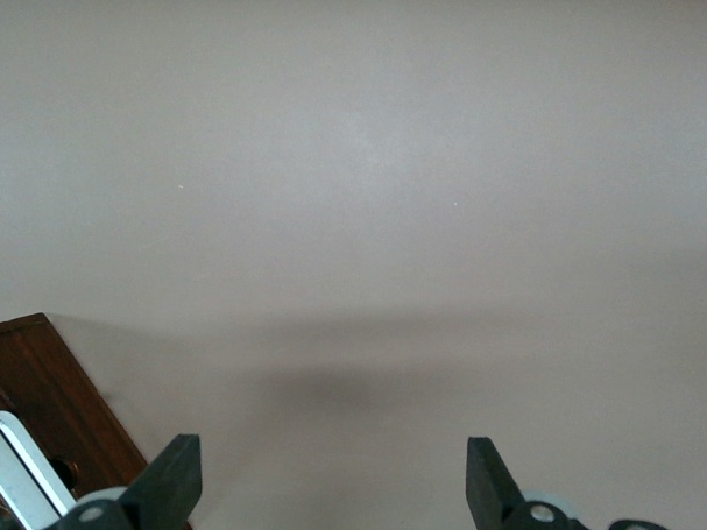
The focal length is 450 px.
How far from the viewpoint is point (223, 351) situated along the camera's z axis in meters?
0.58

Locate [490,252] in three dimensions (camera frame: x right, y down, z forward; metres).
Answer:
(0.168, -0.015, 0.549)

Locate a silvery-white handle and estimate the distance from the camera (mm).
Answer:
[23, 475], 429 mm

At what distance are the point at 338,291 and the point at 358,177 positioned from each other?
0.463 feet

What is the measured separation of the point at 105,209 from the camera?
56.0cm

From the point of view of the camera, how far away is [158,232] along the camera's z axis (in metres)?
0.56

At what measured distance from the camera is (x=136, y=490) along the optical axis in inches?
4.45

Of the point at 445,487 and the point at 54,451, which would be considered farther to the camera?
the point at 445,487

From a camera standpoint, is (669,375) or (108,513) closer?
(108,513)

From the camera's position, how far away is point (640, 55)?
51.2 centimetres

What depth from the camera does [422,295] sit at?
0.56m

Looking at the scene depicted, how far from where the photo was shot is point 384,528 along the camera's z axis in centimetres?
60.6

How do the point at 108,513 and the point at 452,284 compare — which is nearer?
the point at 108,513

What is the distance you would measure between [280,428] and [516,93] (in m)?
0.51

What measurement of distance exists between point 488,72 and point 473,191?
0.445 ft

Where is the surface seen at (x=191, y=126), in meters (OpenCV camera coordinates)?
(-0.192, -0.164, 0.542)

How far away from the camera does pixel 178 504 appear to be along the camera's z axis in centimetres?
12.9

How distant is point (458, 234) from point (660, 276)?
0.26 m
